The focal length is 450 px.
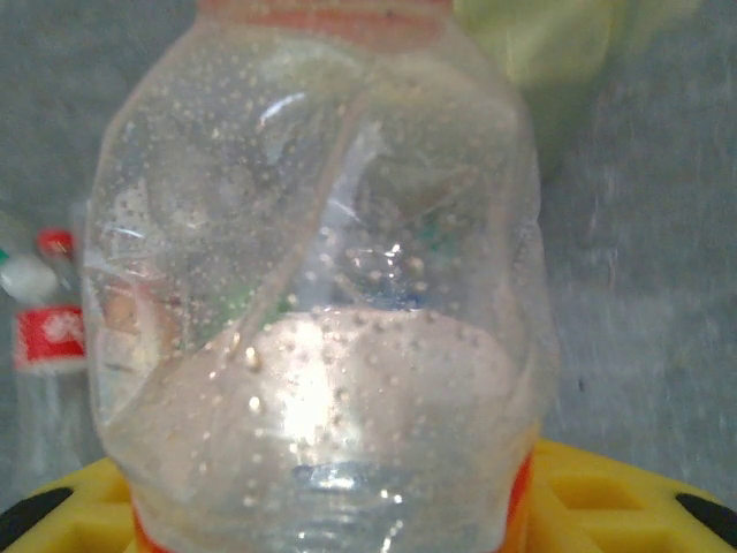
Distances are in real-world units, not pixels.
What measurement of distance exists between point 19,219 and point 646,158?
625mm

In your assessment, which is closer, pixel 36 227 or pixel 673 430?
pixel 673 430

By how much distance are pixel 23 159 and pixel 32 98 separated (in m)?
0.080

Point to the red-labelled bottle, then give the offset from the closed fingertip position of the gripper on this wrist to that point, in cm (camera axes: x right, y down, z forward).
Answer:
(44, 336), offset (-27.2, 1.8, 27.5)

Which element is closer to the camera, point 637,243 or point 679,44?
point 637,243

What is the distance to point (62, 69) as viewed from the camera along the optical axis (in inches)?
20.84

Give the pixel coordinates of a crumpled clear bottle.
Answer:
(317, 288)

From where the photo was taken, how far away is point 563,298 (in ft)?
1.165

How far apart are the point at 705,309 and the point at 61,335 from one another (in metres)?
0.512

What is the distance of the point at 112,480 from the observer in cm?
6.5

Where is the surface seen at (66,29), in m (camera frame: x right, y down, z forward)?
(-0.375, -0.297, 0.545)

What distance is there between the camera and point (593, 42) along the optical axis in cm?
14.7

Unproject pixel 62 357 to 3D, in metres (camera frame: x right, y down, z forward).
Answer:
(-0.258, 0.071, 0.371)

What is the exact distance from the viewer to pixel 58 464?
40.5 centimetres

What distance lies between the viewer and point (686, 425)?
1.043 feet

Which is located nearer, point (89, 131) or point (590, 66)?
point (590, 66)

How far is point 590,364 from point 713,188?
0.568 feet

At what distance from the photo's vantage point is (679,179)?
1.182ft

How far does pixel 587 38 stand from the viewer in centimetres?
14.5
